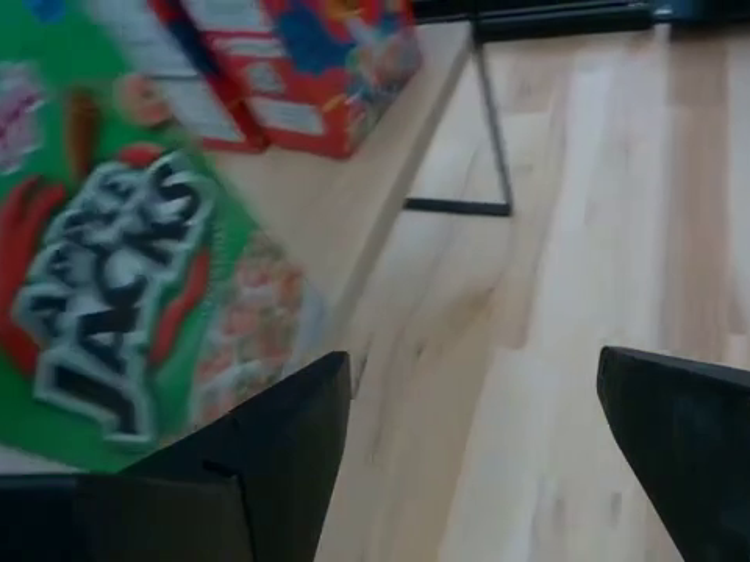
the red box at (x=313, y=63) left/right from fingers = 5.4 cm left.
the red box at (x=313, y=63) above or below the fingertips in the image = Above.
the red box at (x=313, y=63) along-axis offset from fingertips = 11.2 cm.
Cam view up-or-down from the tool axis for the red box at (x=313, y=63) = Up.
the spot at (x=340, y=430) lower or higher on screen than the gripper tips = Lower.
